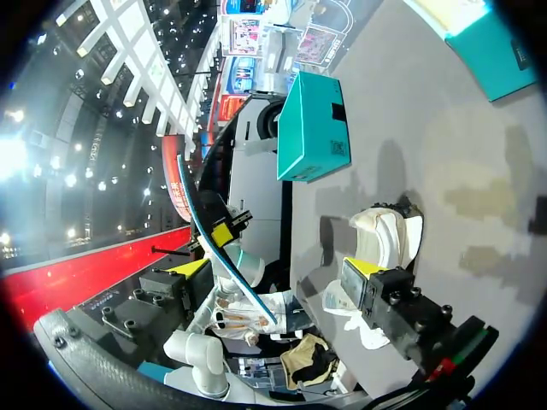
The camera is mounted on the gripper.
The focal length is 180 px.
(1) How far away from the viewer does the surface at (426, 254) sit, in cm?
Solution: ~20.9 centimeters.
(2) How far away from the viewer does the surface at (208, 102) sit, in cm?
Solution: ~610.2 centimeters.
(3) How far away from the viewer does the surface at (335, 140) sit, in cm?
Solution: ~45.9 centimeters.
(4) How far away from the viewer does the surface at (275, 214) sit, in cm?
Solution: ~276.2 centimeters.
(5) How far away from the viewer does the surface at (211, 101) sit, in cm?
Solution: ~612.7 centimeters.
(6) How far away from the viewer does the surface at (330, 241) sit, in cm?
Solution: ~57.6 centimeters.
